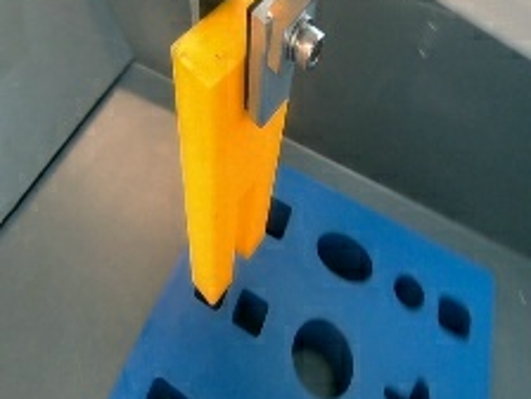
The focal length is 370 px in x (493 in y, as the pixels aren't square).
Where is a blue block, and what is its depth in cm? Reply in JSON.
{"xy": [399, 321], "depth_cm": 27.3}
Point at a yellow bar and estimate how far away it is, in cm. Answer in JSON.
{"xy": [228, 162], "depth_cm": 16.4}
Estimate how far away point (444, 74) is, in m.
0.327
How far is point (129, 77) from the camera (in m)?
0.475
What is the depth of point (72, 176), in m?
0.399
